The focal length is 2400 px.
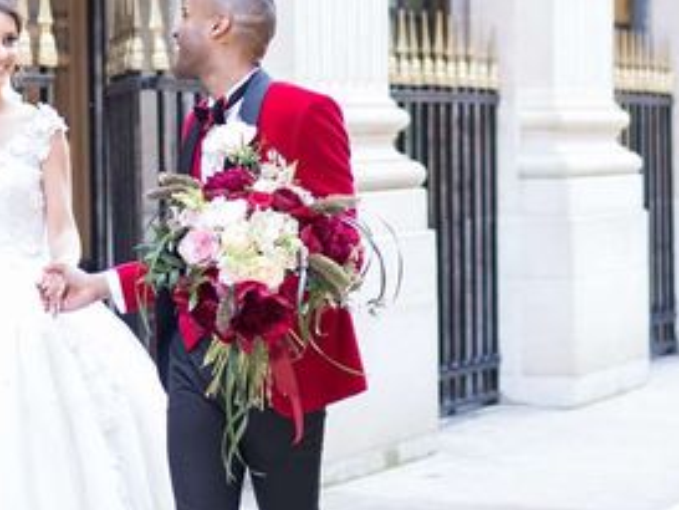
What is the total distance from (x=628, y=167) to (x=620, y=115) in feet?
1.07

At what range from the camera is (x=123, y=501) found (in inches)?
236

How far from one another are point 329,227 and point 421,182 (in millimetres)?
6090

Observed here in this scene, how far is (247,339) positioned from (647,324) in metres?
9.43

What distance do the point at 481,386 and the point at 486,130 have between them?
4.61ft

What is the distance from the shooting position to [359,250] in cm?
542

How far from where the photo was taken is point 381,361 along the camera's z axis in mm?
10815

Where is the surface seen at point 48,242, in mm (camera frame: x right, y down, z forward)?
(-756, -32, 6244)

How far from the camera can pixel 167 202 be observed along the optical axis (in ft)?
17.5

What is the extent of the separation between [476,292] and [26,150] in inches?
274

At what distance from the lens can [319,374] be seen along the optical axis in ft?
17.6

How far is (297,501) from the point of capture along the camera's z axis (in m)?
5.40

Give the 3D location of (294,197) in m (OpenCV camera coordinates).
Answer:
(-0.10, -0.12, 5.17)

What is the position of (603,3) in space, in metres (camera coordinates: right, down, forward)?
(1.51, -1.44, 13.69)

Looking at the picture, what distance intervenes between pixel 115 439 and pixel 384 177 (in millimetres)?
4908

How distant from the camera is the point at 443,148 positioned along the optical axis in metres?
12.5

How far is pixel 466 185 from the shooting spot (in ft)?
42.0

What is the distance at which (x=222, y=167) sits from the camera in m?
5.23
